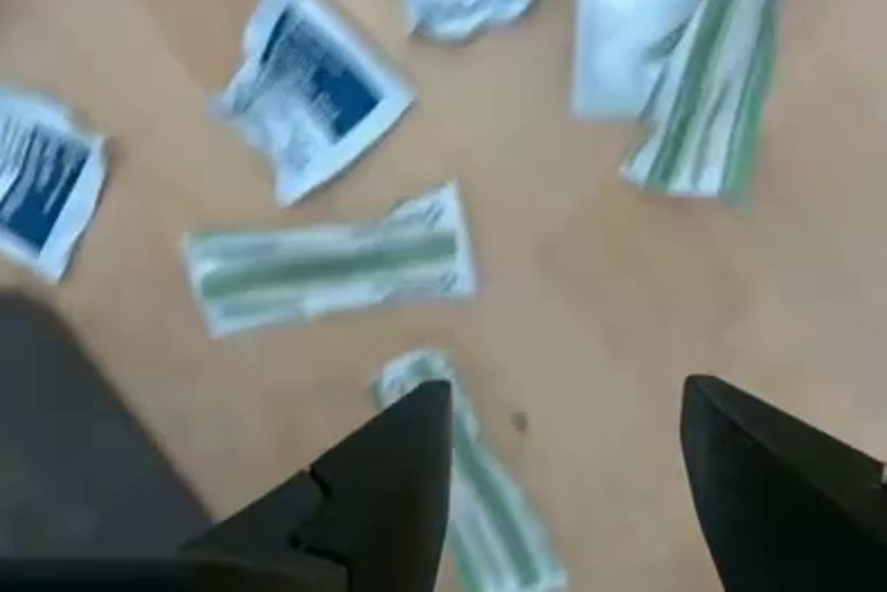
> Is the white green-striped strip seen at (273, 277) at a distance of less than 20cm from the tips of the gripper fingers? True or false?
true
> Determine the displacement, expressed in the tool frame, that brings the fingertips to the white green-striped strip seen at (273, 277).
left by 7.7cm, down by 2.0cm and forward by 11.0cm
